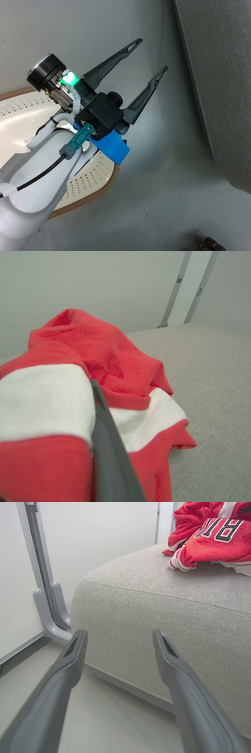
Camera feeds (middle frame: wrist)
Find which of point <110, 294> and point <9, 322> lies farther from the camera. point <110, 294>
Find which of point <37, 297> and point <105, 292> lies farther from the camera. point <105, 292>
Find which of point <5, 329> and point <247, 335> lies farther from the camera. point <247, 335>
